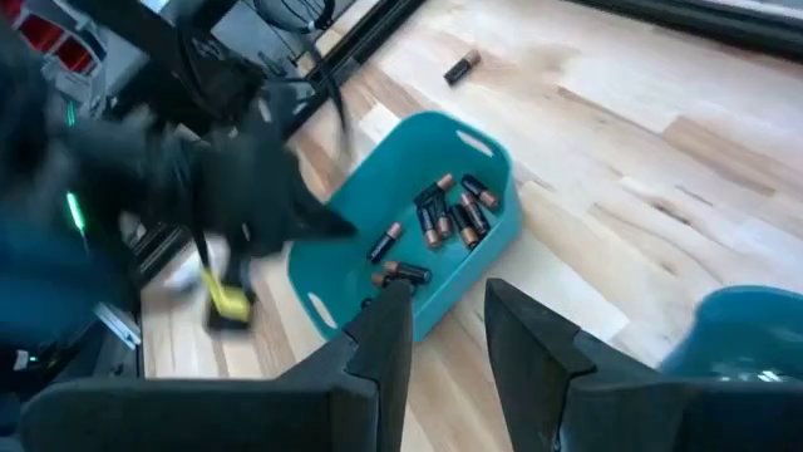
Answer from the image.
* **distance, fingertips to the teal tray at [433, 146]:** 310 mm.
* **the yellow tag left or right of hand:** Left.
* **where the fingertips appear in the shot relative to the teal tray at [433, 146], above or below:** Below.
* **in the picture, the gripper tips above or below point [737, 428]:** Above.
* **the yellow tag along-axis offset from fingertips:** 122 mm.
